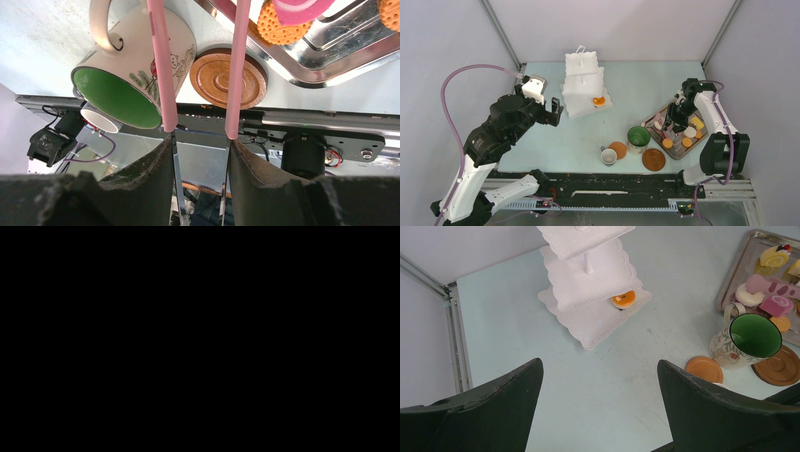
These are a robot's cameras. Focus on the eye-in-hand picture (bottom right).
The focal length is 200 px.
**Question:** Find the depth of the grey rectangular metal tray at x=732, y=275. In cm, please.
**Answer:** The grey rectangular metal tray at x=732, y=275 appears at a camera distance of 59.3 cm.

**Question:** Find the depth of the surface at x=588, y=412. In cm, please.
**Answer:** The surface at x=588, y=412 appears at a camera distance of 49.4 cm.

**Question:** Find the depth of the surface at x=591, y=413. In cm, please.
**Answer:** The surface at x=591, y=413 appears at a camera distance of 49.3 cm.

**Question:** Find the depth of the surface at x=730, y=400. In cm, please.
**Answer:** The surface at x=730, y=400 appears at a camera distance of 7.6 cm.

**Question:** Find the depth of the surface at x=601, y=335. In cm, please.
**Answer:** The surface at x=601, y=335 appears at a camera distance of 54.8 cm.

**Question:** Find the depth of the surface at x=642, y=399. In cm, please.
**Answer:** The surface at x=642, y=399 appears at a camera distance of 49.6 cm.

